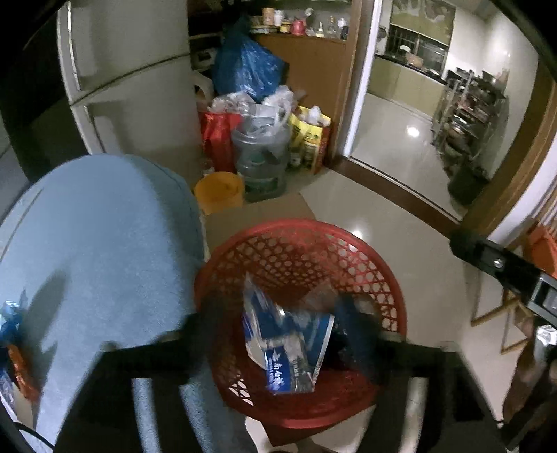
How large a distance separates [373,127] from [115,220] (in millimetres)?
2226

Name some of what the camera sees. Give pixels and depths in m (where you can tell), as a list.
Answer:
- round red lattice basket [365, 251]: 0.252 m
- crinkly blue-white wrapper [289, 348]

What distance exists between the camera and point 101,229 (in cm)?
19.1

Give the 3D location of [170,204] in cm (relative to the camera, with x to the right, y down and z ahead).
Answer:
(-12.8, -4.1, 23.0)

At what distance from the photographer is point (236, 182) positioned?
83.1cm

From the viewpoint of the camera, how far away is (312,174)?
1193mm

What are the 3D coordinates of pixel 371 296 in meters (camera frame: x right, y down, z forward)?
(0.123, 0.076, 0.254)

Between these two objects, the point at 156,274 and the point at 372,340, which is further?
the point at 156,274

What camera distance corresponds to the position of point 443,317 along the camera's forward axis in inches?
28.07

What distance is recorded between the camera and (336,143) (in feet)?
3.666

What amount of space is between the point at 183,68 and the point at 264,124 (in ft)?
1.502

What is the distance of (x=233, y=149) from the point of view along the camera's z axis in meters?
0.878

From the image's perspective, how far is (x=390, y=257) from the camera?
0.896 meters

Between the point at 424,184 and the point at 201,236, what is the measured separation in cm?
157.9

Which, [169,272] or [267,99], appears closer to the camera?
[169,272]

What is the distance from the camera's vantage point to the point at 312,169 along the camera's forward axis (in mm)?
1155

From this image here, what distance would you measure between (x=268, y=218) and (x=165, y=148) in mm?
652

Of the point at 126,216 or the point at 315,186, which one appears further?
the point at 315,186
